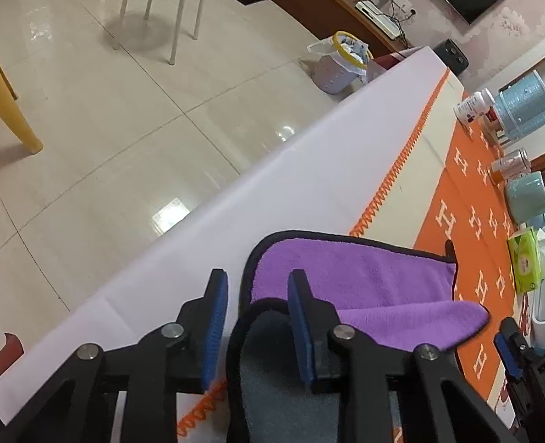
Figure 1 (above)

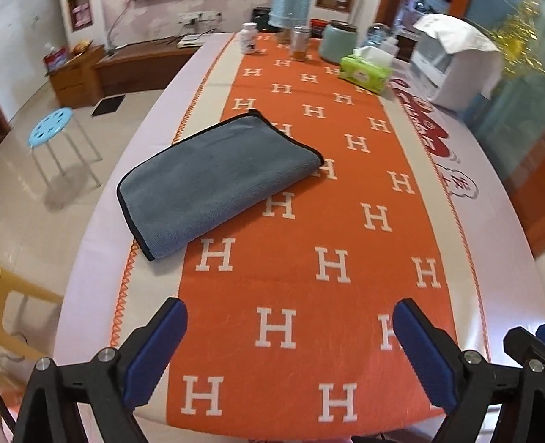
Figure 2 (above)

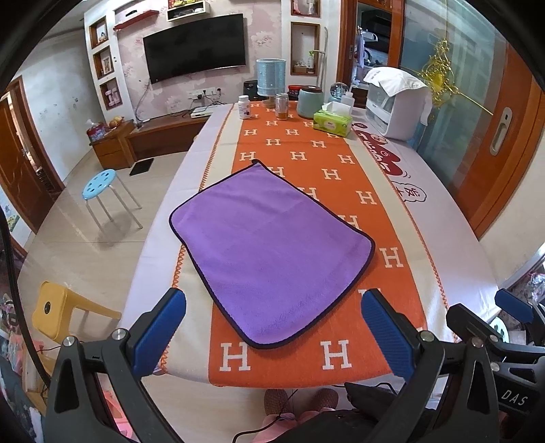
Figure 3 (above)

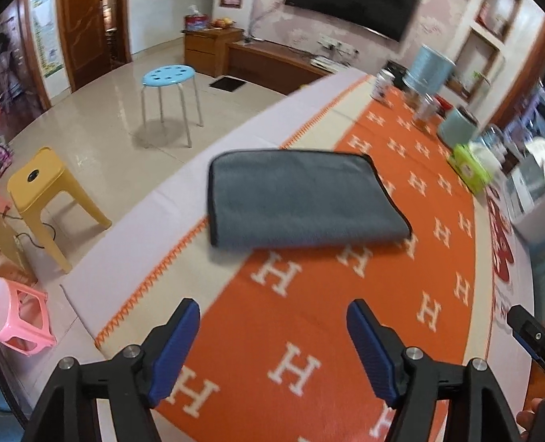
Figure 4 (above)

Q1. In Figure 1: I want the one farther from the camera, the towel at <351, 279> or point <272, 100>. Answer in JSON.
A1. {"result": "point <272, 100>"}

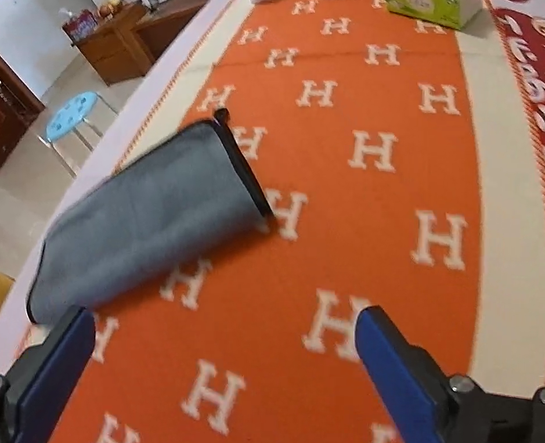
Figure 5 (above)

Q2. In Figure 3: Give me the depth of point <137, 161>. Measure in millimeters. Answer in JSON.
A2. {"result_mm": 2037}

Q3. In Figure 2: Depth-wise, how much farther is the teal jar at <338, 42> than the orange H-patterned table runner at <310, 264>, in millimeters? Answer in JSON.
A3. {"result_mm": 308}

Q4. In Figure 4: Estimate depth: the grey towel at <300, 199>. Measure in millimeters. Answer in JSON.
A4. {"result_mm": 346}

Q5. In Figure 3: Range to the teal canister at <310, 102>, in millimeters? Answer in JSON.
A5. {"result_mm": 732}

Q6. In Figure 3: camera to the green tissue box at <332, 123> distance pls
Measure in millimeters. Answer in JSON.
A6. {"result_mm": 664}

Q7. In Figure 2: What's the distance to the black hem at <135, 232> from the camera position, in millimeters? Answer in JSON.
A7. {"result_mm": 297}

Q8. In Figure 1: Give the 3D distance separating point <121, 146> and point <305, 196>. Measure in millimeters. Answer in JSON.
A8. {"result_mm": 914}

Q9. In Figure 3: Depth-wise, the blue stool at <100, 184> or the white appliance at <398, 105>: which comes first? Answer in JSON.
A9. {"result": "white appliance"}

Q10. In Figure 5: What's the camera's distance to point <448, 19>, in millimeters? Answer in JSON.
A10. {"result_mm": 396}

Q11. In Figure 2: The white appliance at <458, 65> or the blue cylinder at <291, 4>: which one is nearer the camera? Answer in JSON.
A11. {"result": "white appliance"}

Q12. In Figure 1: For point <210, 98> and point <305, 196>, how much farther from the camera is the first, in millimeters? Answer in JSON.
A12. {"result_mm": 882}

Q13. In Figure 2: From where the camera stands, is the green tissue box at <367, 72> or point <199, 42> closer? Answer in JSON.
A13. {"result": "green tissue box at <367, 72>"}

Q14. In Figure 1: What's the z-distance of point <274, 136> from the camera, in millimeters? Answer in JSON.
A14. {"result_mm": 1204}

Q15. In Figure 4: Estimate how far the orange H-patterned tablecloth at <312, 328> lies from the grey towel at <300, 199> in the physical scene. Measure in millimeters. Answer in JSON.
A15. {"result_mm": 177}

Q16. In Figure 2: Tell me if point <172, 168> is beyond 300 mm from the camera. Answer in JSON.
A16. {"result": true}

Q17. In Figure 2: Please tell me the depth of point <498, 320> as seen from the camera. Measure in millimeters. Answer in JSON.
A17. {"result_mm": 284}

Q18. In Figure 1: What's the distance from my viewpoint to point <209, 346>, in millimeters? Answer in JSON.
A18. {"result_mm": 85}

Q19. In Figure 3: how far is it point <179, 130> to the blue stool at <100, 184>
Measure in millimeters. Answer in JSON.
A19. {"result_mm": 1115}

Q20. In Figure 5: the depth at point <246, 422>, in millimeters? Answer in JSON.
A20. {"result_mm": 236}

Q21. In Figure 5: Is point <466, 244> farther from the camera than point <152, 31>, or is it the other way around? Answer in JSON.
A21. {"result": "point <152, 31>"}

